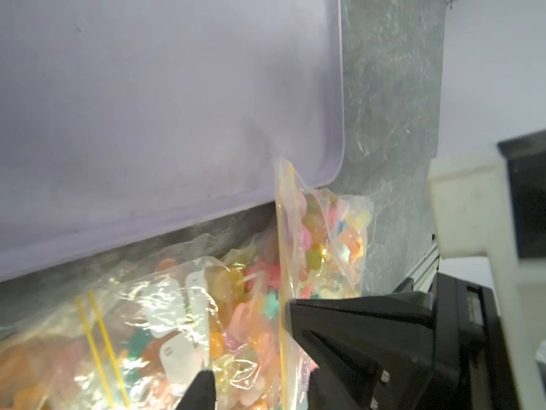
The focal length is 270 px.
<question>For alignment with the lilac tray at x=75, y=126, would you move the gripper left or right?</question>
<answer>Left, that's it.</answer>
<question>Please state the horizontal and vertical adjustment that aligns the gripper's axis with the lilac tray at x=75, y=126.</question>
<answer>It's 0.081 m left and 0.075 m up in the gripper's frame.</answer>
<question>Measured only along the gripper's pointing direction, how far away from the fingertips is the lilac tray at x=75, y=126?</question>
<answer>Looks like 0.065 m.</answer>
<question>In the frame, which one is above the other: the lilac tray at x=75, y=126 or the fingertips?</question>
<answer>The lilac tray at x=75, y=126 appears above the fingertips in the frame.</answer>
